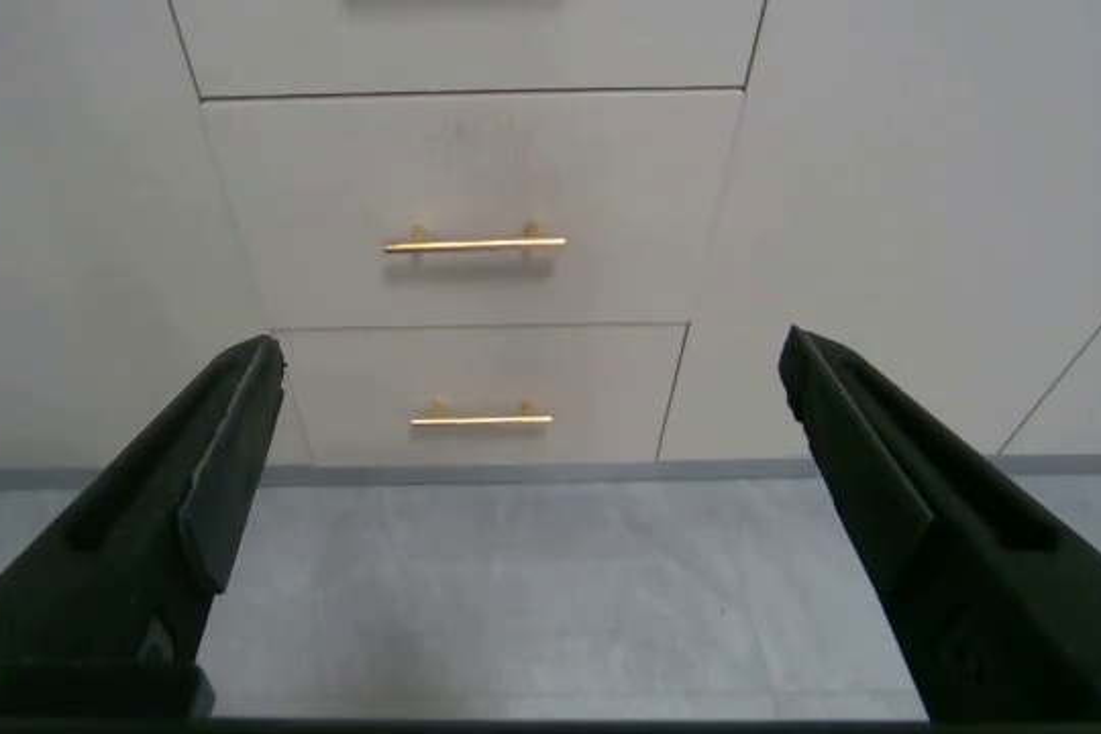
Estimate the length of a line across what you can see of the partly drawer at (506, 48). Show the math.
Real span ≈ 40.9 cm
Edges: (188, 48), (751, 48)
Span in pixels = 751 − 188 = 563 px
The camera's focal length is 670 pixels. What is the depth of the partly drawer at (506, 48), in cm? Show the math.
Depth = focal length × real span / span in pixels = 670 × 40.9 / 563 = 48.7 cm
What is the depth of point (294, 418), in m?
0.780
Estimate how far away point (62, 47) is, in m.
0.472
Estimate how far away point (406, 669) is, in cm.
73.0
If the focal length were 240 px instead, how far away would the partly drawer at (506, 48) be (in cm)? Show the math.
Depth = focal length × real span / span in pixels = 240 × 40.9 / 563 = 17.4 cm
